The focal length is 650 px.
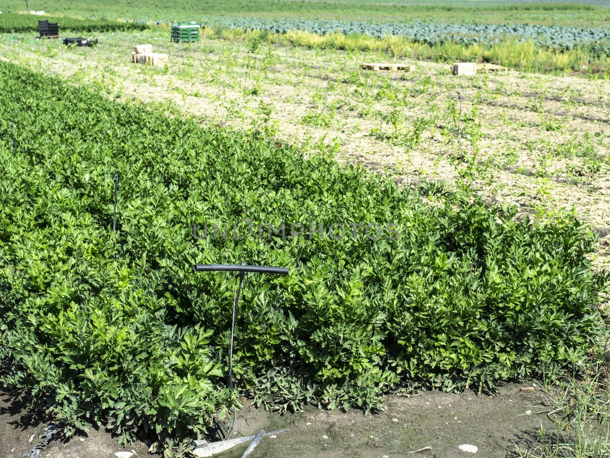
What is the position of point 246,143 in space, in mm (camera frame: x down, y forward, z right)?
(-1195, 9035, -824)

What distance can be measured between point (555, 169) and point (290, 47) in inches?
925

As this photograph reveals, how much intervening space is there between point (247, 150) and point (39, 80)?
29.0ft

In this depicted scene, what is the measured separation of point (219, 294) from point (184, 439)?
105 centimetres

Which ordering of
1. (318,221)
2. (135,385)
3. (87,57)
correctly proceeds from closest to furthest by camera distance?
(135,385), (318,221), (87,57)

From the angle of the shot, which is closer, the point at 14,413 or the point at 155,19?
the point at 14,413

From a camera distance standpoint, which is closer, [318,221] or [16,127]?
[318,221]

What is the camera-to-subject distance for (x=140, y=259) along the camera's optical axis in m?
5.74

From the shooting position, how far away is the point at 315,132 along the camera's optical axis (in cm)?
1214

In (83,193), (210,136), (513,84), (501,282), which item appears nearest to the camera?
(501,282)

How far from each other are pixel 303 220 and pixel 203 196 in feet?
5.14

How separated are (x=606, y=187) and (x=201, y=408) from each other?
6895 millimetres

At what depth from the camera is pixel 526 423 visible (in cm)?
439

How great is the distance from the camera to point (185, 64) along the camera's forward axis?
22.4 metres

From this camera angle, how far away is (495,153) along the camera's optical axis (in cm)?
1029

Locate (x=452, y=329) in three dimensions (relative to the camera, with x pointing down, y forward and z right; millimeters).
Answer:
(717, 4647, 1053)

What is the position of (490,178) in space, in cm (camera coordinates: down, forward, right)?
(-71, 909, 258)

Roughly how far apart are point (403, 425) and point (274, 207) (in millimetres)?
2668

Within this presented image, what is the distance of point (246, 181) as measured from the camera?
24.2 ft

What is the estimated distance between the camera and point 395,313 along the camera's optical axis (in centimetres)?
468

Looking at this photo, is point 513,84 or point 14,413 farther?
point 513,84

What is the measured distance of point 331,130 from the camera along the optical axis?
12330mm

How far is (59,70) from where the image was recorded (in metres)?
22.1
